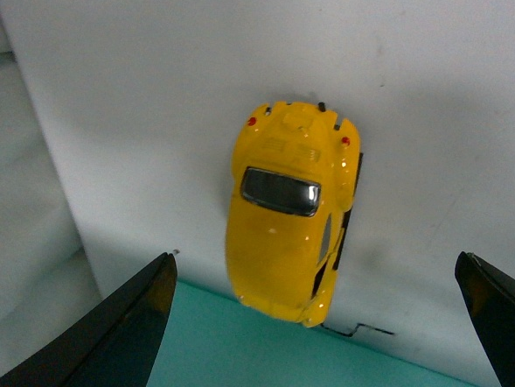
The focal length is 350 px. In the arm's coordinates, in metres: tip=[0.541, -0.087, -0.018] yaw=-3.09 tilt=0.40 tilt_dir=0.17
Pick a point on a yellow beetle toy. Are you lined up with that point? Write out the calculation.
Yellow beetle toy: pixel (290, 211)
Spot straight below the gripper: (316, 241)
Gap right in the picture ~ -0.009 m
Gap up in the picture ~ 0.008 m
Picture right, in the arm's axes = (cos(yaw), sin(yaw)) = (cos(-3.09), sin(-3.09)) = (-0.999, -0.052)
Picture up, in the arm's axes = (-sin(yaw), cos(yaw)) = (0.052, -0.999)
Move = gap right * picture right + gap up * picture up = -0.009 * (-0.999, -0.052) + 0.008 * (0.052, -0.999) = (0.009, -0.008) m
New position = tip + move = (0.541, -0.087) + (0.009, -0.008) = (0.550, -0.095) m
Distance to move = sqrt(0.009**2 + (-0.008)**2) = 0.012 m
Lined up (within 0.02 m)? 0.012 < 0.02, so yes
